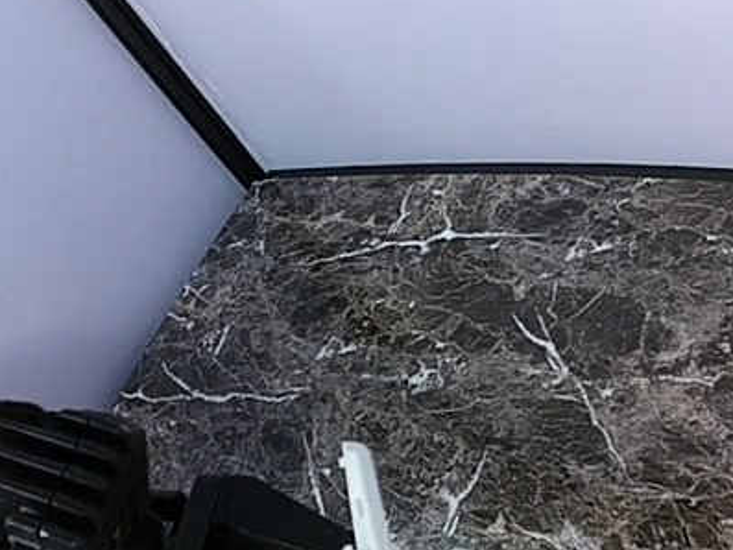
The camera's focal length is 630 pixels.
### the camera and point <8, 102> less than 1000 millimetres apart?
yes

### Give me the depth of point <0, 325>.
I'd estimate 65.6 centimetres.

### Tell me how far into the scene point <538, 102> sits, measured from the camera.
58.1 centimetres or so.

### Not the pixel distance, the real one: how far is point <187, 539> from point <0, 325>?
They're about 63.0 centimetres apart.

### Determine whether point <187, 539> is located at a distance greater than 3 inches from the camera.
yes

